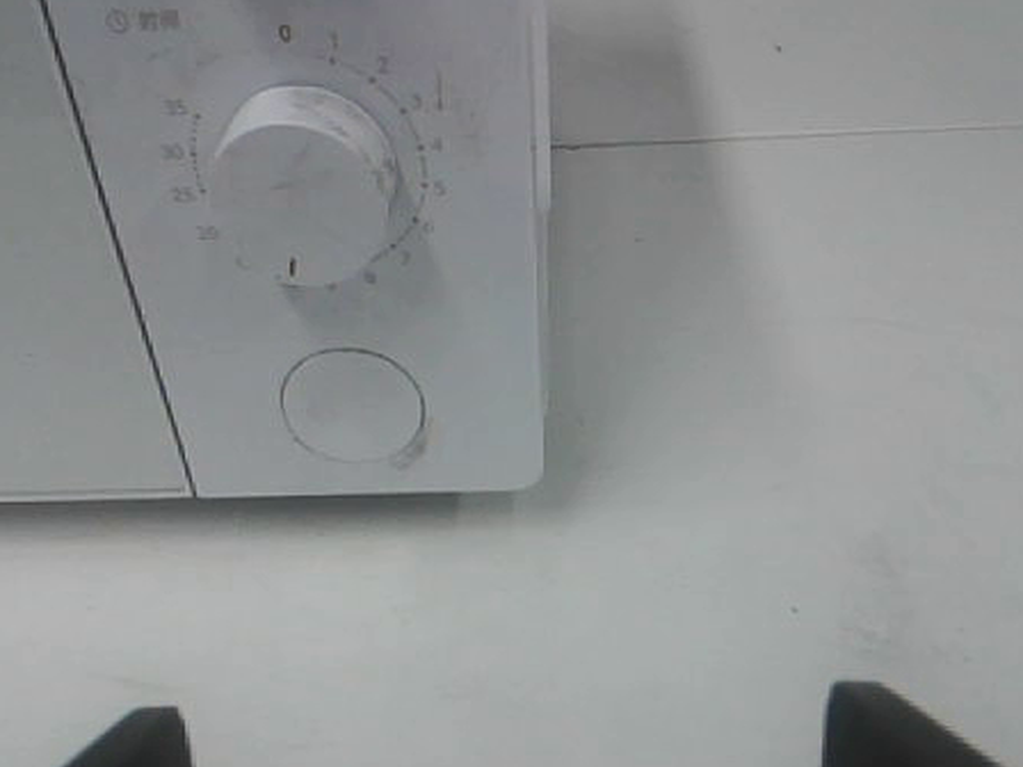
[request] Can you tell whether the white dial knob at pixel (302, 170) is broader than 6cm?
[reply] no
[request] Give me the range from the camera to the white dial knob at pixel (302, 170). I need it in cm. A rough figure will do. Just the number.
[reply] 22
